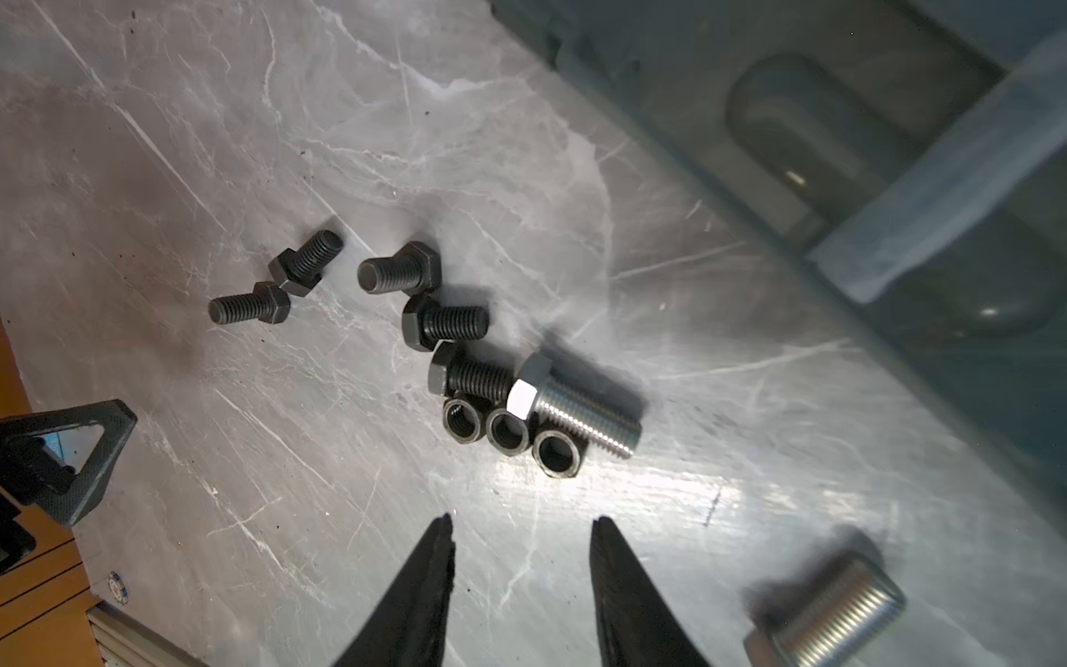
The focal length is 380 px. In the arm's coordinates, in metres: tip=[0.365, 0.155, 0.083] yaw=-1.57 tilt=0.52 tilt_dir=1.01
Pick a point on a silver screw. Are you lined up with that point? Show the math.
Silver screw: pixel (539, 394)
Going straight down, the gripper lands at: (579, 439)
Gap right in the image ≈ -0.014 m
Gap up in the image ≈ 0.017 m
Image right, in the arm's axes = (cos(yaw), sin(yaw)) = (cos(-1.57), sin(-1.57)) = (0.001, -1.000)
Image up, in the arm's axes = (-sin(yaw), cos(yaw)) = (1.000, 0.001)
Move = gap right × image right + gap up × image up = -0.014 × (0.001, -1.000) + 0.017 × (1.000, 0.001) = (0.017, 0.014) m
Goal = tip + move = (0.365, 0.155) + (0.017, 0.014) = (0.382, 0.169) m
Length of the move = √(0.017² + 0.014²) = 0.022 m
Lined up (within 0.02 m)? 0.022 ≥ 0.02, so no
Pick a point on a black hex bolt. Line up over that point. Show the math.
Black hex bolt: pixel (264, 304)
Going straight down, the gripper lands at: (579, 439)
Gap right in the image ≈ -0.185 m
Gap up in the image ≈ 0.038 m
Image right, in the arm's axes = (cos(yaw), sin(yaw)) = (cos(-1.57), sin(-1.57)) = (0.001, -1.000)
Image up, in the arm's axes = (-sin(yaw), cos(yaw)) = (1.000, 0.001)
Move = gap right × image right + gap up × image up = -0.185 × (0.001, -1.000) + 0.038 × (1.000, 0.001) = (0.038, 0.185) m
Goal = tip + move = (0.365, 0.155) + (0.038, 0.185) = (0.403, 0.340) m
Length of the move = √(0.038² + 0.185²) = 0.189 m
Lined up already (within 0.02 m)? 0.189 ≥ 0.02, so no
